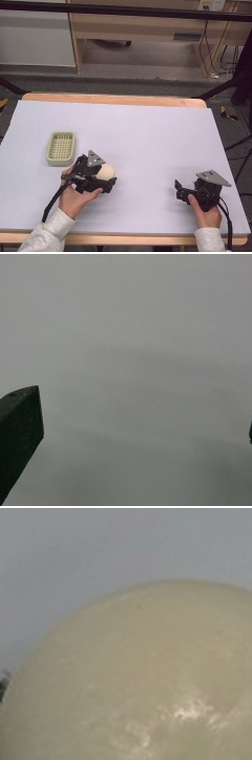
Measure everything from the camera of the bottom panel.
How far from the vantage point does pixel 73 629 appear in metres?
0.082

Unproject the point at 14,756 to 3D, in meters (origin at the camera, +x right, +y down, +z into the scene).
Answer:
(-0.017, 0.018, 0.073)

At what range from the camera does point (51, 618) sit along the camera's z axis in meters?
0.175

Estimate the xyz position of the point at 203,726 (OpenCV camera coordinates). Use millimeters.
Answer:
(11, 13, 68)

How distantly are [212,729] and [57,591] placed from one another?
124 mm

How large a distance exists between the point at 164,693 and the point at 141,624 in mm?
13

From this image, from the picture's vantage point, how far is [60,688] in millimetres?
75

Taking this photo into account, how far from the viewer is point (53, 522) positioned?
20.1cm

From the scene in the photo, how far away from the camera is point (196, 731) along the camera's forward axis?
0.221 ft

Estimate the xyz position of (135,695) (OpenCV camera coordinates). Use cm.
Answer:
(0.1, 0.9, 7.1)

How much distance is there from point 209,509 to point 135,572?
4.7 centimetres

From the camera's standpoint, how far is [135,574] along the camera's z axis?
0.615 feet

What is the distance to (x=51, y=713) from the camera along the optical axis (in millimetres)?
73

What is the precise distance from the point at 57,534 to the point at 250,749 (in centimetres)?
14.9

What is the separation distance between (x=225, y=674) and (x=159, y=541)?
0.133 meters

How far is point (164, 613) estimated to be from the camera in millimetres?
79

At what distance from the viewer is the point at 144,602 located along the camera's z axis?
8.2cm
